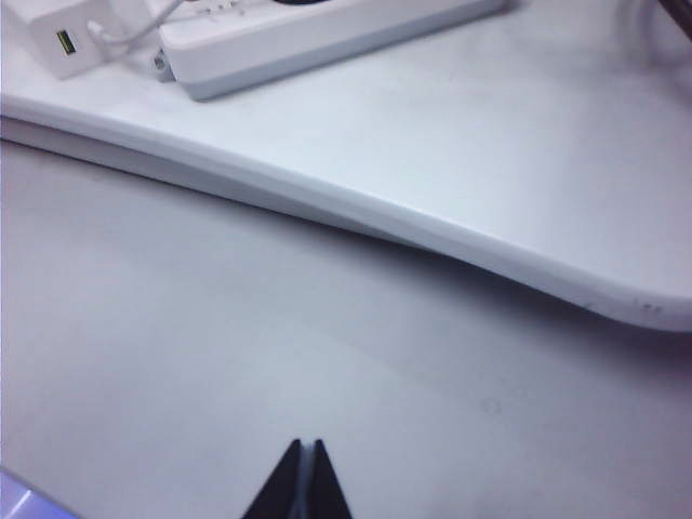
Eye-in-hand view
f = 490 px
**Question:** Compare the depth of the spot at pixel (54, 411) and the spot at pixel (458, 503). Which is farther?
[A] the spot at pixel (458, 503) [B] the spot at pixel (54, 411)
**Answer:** [B] the spot at pixel (54, 411)

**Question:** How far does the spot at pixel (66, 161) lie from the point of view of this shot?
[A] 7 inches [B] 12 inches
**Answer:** [B] 12 inches

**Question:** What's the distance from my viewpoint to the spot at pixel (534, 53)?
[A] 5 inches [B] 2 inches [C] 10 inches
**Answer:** [C] 10 inches

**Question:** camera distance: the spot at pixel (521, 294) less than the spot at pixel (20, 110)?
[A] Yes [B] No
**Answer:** [A] Yes

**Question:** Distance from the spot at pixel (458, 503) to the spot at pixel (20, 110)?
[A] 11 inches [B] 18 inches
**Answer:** [A] 11 inches

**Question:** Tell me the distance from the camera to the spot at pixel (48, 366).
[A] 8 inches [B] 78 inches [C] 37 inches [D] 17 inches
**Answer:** [A] 8 inches

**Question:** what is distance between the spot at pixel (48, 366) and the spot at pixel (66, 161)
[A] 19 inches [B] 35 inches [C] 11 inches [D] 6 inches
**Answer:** [D] 6 inches

